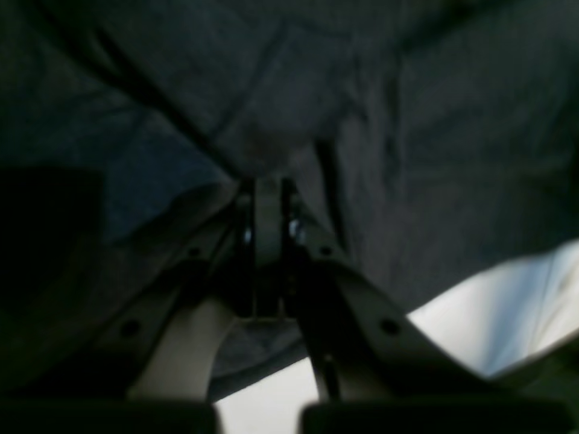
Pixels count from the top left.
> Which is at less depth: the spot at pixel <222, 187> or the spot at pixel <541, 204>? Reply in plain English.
The spot at pixel <222, 187> is nearer.
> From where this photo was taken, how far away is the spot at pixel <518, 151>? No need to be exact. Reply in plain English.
I'd estimate 23cm.
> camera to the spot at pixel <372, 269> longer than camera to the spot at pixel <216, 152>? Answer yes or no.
yes
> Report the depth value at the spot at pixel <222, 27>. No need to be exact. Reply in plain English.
I'd say 14cm.
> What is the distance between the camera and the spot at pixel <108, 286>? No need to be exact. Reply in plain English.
Looks like 15cm.
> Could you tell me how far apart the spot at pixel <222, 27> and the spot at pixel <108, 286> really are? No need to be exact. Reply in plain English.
Estimated: 13cm.
